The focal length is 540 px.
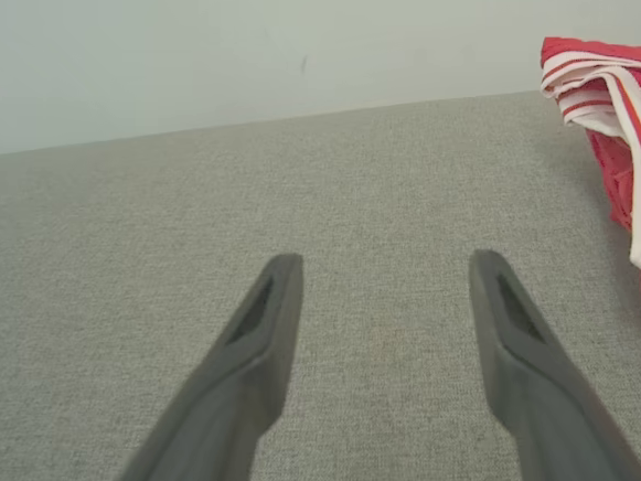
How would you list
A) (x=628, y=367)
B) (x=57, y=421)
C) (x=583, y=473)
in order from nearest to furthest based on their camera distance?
(x=583, y=473) → (x=628, y=367) → (x=57, y=421)

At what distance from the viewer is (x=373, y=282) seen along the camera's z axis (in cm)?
25.8

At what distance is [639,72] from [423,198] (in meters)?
0.128

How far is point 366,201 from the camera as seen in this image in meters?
0.317

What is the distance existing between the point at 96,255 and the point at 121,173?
4.42 inches

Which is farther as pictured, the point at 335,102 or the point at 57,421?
the point at 335,102

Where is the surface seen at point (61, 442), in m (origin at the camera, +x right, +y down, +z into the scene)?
(-0.102, 0.081, 0.230)

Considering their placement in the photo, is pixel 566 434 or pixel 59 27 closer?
pixel 566 434

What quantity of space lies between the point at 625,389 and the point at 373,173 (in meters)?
0.202

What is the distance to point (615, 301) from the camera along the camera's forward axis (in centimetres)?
21.8

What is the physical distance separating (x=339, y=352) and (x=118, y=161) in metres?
0.290

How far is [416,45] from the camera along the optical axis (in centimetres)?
57.4

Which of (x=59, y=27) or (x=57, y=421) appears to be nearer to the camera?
(x=57, y=421)

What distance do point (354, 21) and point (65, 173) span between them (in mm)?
316

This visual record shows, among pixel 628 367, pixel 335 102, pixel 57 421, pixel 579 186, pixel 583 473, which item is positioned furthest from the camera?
pixel 335 102

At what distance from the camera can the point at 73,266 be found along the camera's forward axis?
0.322m

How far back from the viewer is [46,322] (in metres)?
0.288

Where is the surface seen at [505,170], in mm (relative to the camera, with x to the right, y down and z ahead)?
(112, -43, 316)

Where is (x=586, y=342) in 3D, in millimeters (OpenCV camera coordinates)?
(108, 41, 206)

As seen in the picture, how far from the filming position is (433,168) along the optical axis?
0.335m

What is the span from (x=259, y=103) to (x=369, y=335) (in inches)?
18.13

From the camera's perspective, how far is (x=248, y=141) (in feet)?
1.424

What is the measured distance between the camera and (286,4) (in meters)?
0.574
